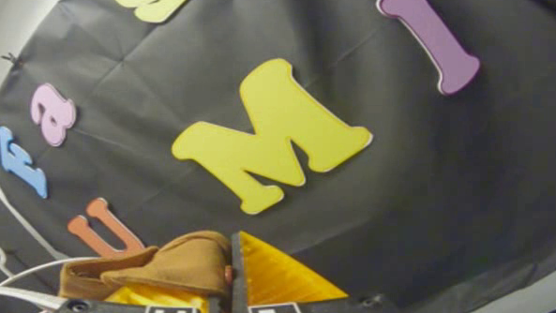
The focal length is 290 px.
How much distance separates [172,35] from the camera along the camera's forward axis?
0.467m

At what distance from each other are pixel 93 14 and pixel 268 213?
2.198ft

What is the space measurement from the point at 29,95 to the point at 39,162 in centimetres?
24.5

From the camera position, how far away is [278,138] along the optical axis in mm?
537

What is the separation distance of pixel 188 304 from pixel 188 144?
0.521 meters

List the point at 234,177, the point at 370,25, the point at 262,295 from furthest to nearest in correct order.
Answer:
the point at 234,177 > the point at 370,25 > the point at 262,295

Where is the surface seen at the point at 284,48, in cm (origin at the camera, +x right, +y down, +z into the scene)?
(1.9, -20.8, 45.3)

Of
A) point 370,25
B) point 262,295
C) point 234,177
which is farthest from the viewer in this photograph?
point 234,177

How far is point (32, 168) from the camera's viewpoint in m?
0.615

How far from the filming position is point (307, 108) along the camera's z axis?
0.501m

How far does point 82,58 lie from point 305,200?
63.9cm

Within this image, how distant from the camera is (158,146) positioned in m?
0.594

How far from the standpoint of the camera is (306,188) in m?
0.587

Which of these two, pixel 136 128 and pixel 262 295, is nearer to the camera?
pixel 262 295

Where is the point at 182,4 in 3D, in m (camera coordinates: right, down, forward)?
(-0.163, -0.327, 0.437)

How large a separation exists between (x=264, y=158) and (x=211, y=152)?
0.364 ft

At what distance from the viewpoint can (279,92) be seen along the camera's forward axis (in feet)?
1.615

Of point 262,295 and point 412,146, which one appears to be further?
point 412,146

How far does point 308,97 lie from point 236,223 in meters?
0.366

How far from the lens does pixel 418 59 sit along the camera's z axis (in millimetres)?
433

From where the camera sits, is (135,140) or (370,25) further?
(135,140)

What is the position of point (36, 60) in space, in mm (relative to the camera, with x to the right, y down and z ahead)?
(-649, -311, 517)

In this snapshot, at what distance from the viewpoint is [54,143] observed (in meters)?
0.610
